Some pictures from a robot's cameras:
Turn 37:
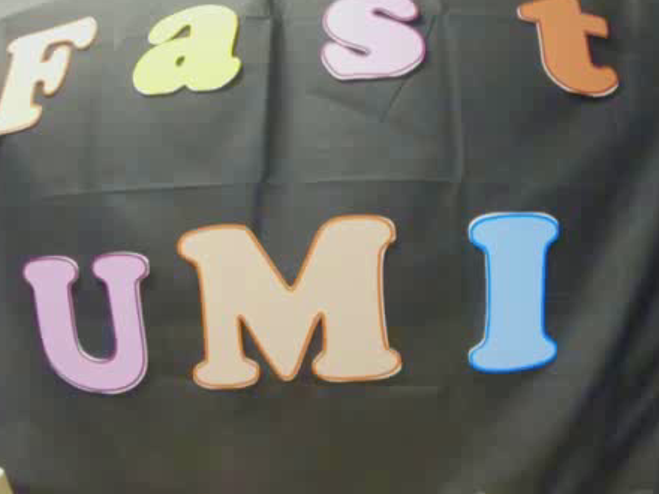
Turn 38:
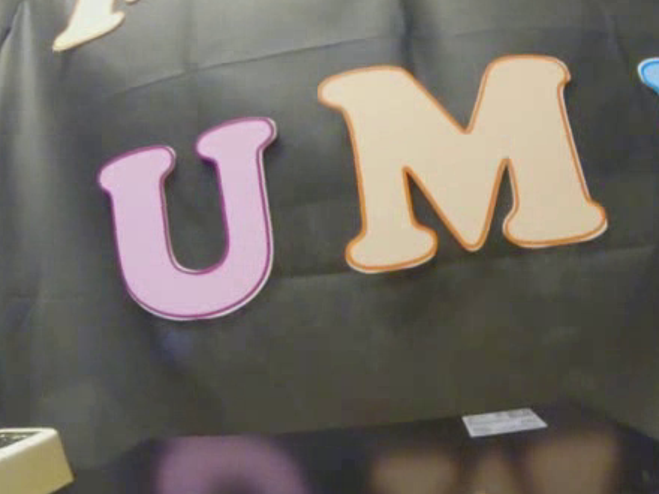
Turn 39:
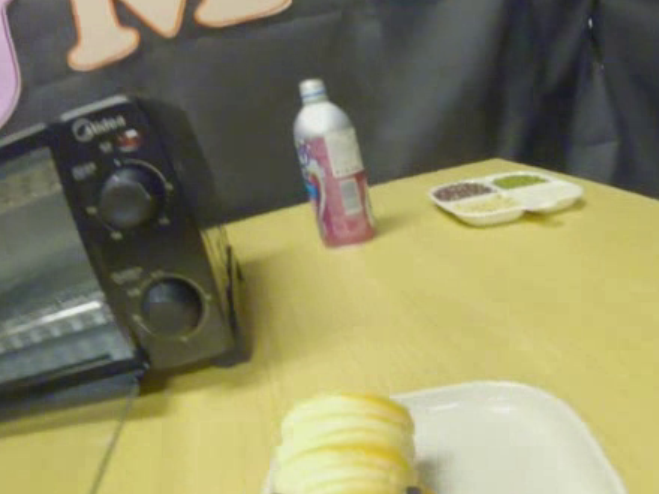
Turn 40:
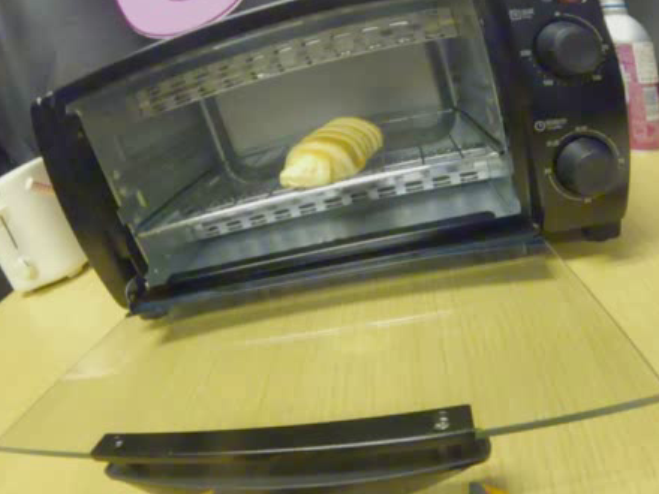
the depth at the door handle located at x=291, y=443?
14.1 cm
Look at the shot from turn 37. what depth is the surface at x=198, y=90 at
85.8 cm
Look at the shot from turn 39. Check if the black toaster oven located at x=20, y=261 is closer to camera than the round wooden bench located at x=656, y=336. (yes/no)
no
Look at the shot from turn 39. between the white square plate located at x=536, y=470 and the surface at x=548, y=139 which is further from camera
the surface at x=548, y=139
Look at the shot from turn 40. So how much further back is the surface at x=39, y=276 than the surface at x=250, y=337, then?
23.9 cm
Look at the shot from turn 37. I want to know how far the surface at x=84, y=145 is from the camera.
86.7 cm
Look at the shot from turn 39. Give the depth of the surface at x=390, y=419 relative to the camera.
15.7 cm
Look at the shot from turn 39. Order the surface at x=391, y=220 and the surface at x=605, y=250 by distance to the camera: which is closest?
the surface at x=605, y=250
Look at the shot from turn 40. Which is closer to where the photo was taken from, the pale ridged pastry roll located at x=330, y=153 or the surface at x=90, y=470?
the surface at x=90, y=470
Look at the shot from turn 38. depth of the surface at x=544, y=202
59.8 cm
